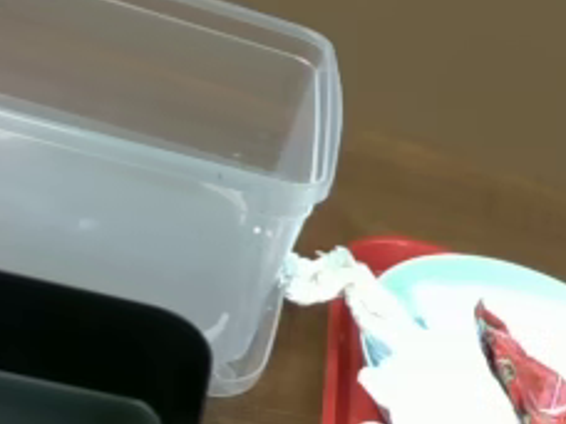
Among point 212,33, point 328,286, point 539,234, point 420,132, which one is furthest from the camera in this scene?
point 420,132

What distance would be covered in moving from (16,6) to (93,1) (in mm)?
40

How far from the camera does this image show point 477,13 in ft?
1.863

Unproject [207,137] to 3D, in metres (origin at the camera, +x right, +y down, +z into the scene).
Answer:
(-0.042, -0.043, 0.478)

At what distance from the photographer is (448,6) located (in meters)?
0.568

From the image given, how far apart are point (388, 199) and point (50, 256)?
27.0 cm

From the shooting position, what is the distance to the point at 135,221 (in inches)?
11.95

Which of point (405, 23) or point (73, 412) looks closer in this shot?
point (73, 412)

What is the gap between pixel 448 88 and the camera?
0.599 metres

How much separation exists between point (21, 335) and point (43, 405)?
0.027 meters

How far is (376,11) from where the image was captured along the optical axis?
576 mm

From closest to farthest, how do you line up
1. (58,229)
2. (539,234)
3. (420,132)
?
(58,229) → (539,234) → (420,132)

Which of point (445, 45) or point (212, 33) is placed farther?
point (445, 45)

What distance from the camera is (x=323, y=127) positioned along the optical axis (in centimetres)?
35.3

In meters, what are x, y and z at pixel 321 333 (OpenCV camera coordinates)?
(0.020, 0.060, 0.397)

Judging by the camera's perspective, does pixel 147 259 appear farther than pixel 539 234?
No

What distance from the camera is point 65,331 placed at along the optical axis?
0.318 metres

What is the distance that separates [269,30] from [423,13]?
0.595ft

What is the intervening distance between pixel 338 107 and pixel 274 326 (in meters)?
0.101

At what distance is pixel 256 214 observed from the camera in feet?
0.979

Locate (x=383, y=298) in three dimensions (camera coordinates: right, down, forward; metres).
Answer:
(0.046, 0.040, 0.364)

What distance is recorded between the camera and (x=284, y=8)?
0.583 metres

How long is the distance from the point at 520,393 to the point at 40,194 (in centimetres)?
21.2
